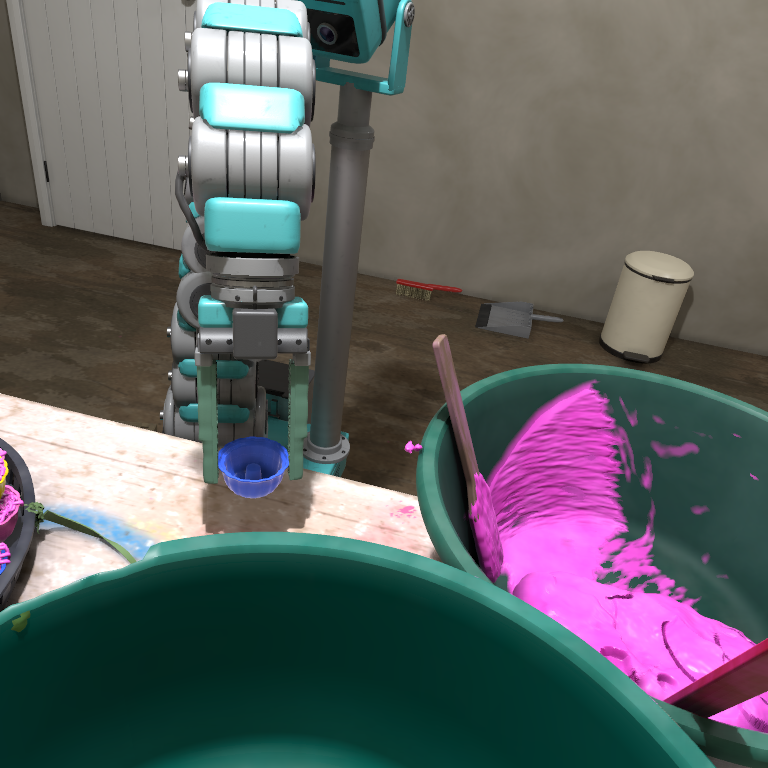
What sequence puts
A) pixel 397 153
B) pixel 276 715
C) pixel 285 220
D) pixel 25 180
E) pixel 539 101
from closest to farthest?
pixel 276 715 < pixel 285 220 < pixel 539 101 < pixel 397 153 < pixel 25 180

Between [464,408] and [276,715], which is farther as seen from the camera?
[464,408]

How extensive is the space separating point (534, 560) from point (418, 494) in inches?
7.45

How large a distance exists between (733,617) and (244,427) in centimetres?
68.3

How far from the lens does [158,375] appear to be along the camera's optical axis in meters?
2.107

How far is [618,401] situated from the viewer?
23.75 inches

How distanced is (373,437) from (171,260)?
4.754 ft

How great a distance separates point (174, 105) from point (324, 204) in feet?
2.308

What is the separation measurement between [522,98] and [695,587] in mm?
2301

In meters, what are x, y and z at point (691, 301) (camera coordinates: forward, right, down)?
(2.721, 1.261, -0.338)

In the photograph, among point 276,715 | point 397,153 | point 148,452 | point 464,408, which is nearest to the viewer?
point 276,715

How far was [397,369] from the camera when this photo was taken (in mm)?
2315

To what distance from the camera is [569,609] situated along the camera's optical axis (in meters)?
0.483

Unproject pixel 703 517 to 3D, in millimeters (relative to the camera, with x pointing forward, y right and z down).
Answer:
(593, 285, 119)

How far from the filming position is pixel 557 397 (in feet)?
1.950

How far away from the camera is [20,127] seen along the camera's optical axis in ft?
9.915

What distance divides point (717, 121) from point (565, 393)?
89.49 inches

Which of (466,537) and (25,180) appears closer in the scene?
(466,537)

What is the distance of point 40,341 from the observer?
2195 millimetres

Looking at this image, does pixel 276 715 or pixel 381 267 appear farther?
pixel 381 267

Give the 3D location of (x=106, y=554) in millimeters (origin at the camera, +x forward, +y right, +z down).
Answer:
(532, -223, 137)

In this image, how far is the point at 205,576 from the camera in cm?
35.1

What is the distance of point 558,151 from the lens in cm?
255.3
